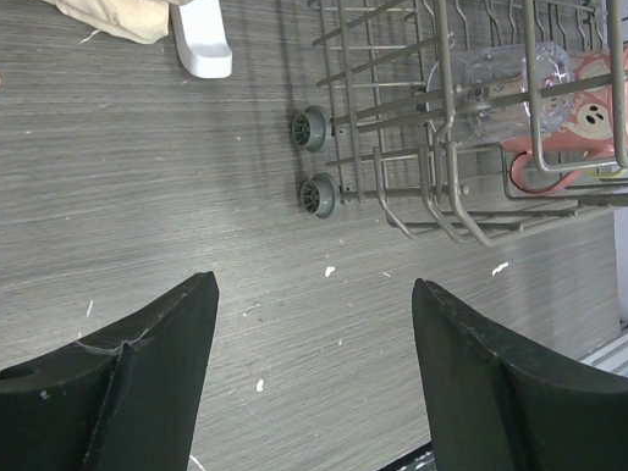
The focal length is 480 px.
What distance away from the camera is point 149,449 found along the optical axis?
0.093 m

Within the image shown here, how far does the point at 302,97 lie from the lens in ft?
1.259

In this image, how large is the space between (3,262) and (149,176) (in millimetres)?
99

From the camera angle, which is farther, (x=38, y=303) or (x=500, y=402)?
(x=38, y=303)

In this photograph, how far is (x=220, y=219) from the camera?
0.346 m

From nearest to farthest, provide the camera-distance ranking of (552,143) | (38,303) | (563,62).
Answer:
(38,303) < (563,62) < (552,143)

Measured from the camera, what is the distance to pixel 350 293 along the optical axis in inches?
16.27

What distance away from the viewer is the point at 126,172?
0.309m

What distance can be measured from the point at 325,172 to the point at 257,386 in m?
0.171

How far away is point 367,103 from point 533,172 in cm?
25.8

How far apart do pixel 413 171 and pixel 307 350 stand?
0.639ft

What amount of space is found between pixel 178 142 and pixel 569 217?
0.271 meters

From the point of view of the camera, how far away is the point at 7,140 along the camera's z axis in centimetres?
27.3

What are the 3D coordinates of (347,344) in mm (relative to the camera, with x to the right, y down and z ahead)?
(29, 94, 412)

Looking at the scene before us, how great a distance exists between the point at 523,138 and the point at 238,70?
0.265 metres

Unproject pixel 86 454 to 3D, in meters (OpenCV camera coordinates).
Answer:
(-0.032, 0.031, 0.067)

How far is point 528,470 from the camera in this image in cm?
6.9

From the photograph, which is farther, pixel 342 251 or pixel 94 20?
pixel 342 251

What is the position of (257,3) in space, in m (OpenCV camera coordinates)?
(-0.043, -0.177, 0.360)

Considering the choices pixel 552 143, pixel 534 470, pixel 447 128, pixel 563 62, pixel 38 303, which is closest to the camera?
pixel 534 470

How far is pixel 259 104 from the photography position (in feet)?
1.189

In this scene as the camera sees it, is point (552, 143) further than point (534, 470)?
Yes

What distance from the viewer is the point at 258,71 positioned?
36.1 centimetres
